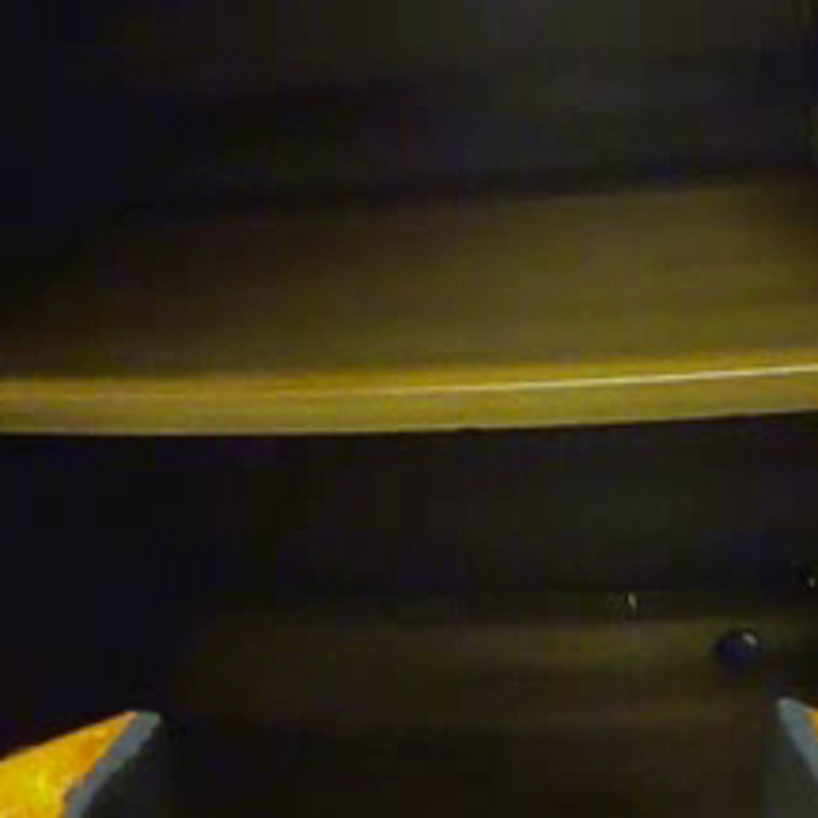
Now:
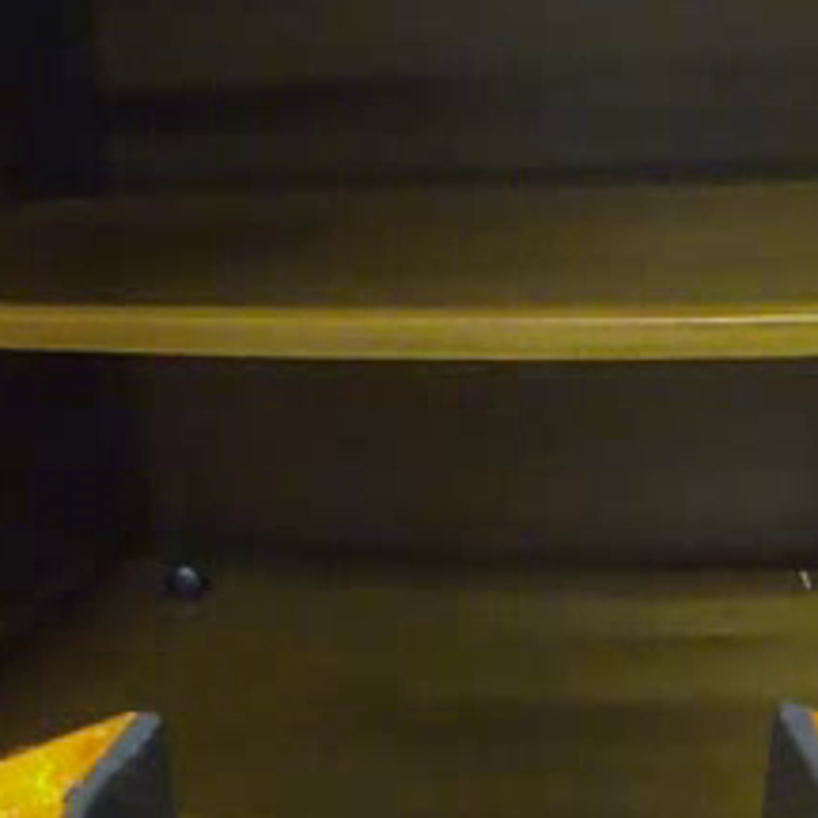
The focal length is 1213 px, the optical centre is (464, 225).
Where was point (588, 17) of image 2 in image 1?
[358, 23]
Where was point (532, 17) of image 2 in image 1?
[300, 25]
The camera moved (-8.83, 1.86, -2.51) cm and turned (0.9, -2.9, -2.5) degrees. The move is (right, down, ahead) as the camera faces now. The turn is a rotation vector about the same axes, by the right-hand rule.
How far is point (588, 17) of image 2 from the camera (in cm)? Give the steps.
In image 1: (358, 23)
Lens distortion: too large to triangulate
Depth by eye ≈ 67.1 cm
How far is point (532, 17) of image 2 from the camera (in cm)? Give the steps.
In image 1: (300, 25)
Lens distortion: too large to triangulate
Depth by eye ≈ 67.7 cm
